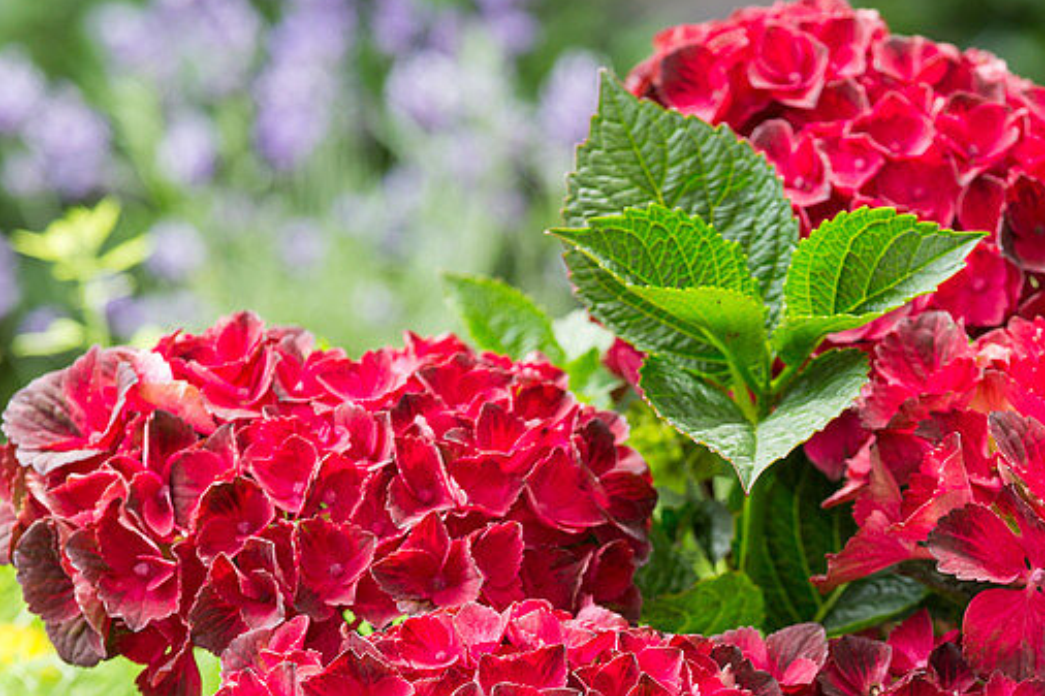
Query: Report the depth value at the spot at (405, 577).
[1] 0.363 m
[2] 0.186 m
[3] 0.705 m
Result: [3]
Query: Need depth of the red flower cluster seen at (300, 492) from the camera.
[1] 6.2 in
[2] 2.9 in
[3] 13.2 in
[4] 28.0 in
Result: [4]
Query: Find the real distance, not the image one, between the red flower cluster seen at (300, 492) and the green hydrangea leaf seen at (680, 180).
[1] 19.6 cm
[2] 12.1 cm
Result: [2]
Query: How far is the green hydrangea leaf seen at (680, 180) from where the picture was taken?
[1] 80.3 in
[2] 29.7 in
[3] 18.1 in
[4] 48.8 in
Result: [2]
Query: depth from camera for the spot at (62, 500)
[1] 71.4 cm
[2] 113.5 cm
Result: [1]
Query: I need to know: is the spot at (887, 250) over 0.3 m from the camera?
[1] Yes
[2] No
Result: [1]
